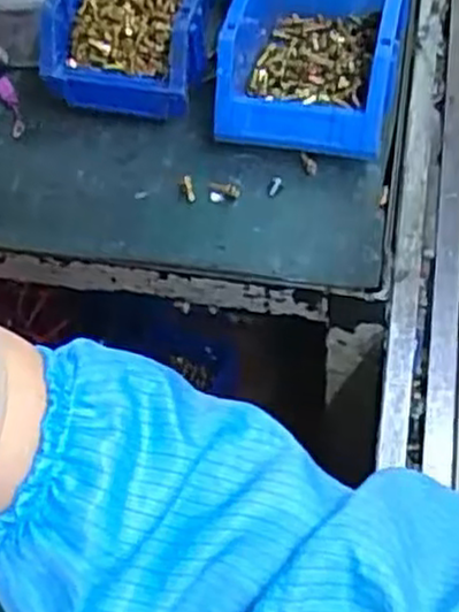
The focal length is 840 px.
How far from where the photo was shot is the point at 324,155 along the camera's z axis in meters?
0.534

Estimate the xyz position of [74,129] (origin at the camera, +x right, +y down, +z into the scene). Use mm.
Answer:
(-108, -125, 584)

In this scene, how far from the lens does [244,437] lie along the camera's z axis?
0.339m

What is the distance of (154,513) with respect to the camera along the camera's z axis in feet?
0.986

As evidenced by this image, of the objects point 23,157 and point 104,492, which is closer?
point 104,492

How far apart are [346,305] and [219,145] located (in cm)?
14.1

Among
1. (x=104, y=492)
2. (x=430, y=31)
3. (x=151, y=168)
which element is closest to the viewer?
(x=104, y=492)

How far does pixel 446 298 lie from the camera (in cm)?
52.1

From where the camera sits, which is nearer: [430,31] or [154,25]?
[154,25]

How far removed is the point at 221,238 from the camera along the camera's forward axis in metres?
0.524

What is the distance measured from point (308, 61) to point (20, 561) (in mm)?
394

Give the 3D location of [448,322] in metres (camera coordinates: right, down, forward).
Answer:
(0.133, 0.009, 0.509)

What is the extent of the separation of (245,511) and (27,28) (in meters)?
0.431

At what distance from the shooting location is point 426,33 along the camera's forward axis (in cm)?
63.6

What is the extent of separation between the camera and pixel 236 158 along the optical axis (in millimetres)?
550

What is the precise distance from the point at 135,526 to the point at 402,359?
245mm

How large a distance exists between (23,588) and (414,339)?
0.933 feet

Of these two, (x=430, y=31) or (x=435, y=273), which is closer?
(x=435, y=273)

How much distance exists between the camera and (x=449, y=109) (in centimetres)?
59.4

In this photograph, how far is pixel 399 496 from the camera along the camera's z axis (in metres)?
0.340

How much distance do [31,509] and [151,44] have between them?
360mm

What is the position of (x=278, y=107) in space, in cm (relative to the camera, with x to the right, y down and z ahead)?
(3.1, -12.5, 51.8)

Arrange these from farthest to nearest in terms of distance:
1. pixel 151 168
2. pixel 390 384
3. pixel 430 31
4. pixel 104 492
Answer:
pixel 430 31 > pixel 151 168 > pixel 390 384 > pixel 104 492
